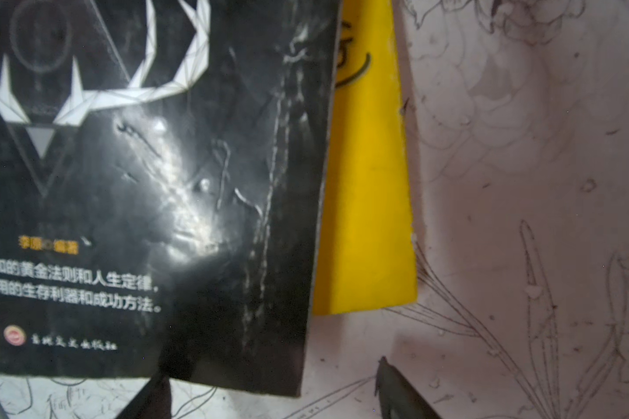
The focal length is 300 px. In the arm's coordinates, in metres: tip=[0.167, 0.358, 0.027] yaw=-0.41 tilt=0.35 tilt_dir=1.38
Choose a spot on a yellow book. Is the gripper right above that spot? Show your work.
Yellow book: pixel (365, 166)
Going straight down, the gripper lands at: (270, 386)
Offset right in the picture ≈ 0.027 m
Offset up in the picture ≈ 0.065 m
Picture right, in the arm's axes = (cos(yaw), sin(yaw)) = (cos(-0.41), sin(-0.41)) = (0.917, -0.399)
Picture up, in the arm's axes = (-sin(yaw), cos(yaw)) = (0.399, 0.917)
Move = offset right × picture right + offset up × picture up = 0.027 × (0.917, -0.399) + 0.065 × (0.399, 0.917) = (0.051, 0.049) m
New position = tip + move = (0.167, 0.358) + (0.051, 0.049) = (0.218, 0.407) m
Distance to move = √(0.051² + 0.049²) = 0.071 m
Lined up (within 0.02 m)? 0.071 ≥ 0.02, so no
